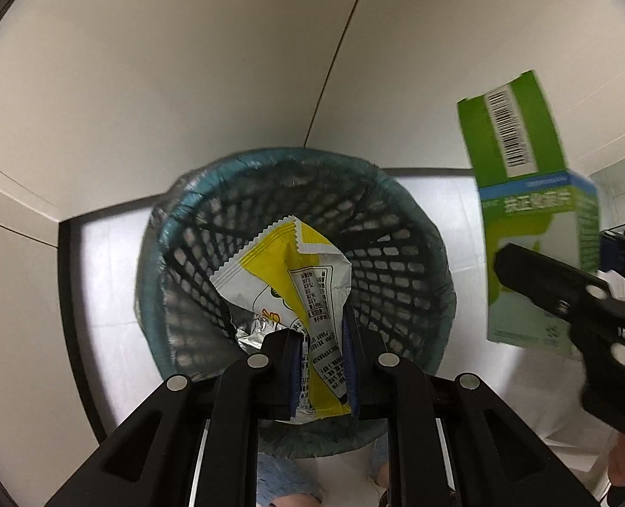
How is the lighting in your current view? Somewhat dim and uneven
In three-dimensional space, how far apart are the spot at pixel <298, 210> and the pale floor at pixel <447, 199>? 42.2 cm
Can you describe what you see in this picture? Black gripper jaws hold a crumpled wrapper over a lined mesh bin on a pale floor, while another black gripper at the right holds a box.
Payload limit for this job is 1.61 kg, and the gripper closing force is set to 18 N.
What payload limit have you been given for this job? 1.61 kg
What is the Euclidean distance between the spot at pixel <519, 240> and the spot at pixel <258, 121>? 23.3 cm
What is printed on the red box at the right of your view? The box at the right is green rather than red, and it has a barcode and pale lettering on it.
